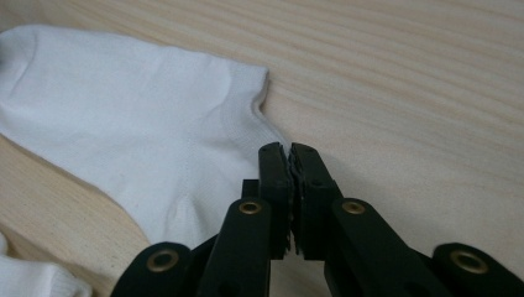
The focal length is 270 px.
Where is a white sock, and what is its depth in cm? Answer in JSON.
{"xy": [134, 110], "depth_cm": 12.0}
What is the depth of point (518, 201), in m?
0.100
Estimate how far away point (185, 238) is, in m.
0.091
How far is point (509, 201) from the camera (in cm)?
10.0
